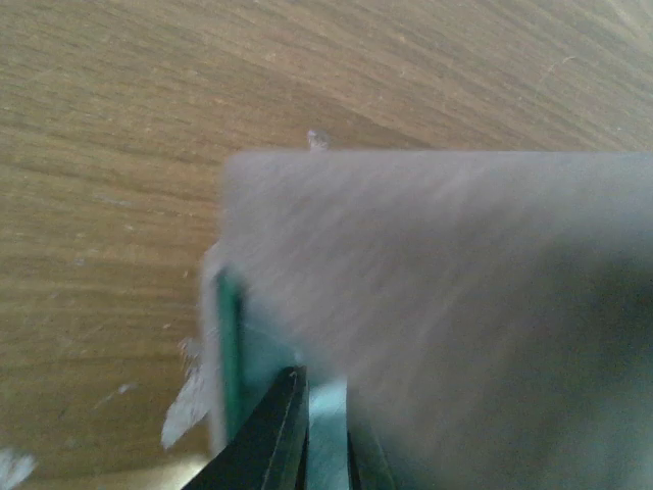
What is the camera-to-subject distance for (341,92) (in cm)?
9.8

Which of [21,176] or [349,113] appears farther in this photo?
[349,113]

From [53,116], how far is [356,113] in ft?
0.213

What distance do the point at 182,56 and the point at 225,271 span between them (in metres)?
0.046

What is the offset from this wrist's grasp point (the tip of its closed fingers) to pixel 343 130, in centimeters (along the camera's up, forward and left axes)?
(6.4, 0.4, -0.4)

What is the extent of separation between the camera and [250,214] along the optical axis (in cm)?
9.2

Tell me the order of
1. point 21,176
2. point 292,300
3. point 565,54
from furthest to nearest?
1. point 565,54
2. point 292,300
3. point 21,176

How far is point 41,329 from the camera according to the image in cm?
7.5

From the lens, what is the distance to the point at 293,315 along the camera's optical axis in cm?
9.6

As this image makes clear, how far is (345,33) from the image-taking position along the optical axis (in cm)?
9.7

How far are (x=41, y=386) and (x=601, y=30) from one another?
7.85 inches

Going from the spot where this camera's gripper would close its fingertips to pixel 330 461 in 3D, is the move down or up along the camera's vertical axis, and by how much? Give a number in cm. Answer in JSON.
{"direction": "down", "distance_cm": 1.7}

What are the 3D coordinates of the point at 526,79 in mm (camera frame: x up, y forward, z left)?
(55, 128, -65)

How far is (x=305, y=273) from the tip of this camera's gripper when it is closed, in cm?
2.9

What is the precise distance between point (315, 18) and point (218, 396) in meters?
0.091

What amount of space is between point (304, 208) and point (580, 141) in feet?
0.370

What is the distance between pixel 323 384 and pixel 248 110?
0.217 feet

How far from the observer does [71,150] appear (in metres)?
0.074

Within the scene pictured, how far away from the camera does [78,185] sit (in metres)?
0.075

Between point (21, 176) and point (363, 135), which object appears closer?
point (21, 176)

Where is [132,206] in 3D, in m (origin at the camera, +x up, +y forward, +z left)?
(0.009, 0.080, 0.039)

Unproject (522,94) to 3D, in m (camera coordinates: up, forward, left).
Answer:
(0.050, 0.128, -0.064)

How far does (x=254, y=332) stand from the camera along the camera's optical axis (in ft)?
0.305

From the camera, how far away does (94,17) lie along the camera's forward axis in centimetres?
7.4

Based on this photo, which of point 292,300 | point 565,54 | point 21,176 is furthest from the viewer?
point 565,54

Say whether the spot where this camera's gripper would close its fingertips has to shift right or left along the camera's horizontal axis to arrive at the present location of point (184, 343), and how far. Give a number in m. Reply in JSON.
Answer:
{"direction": "left", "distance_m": 0.031}
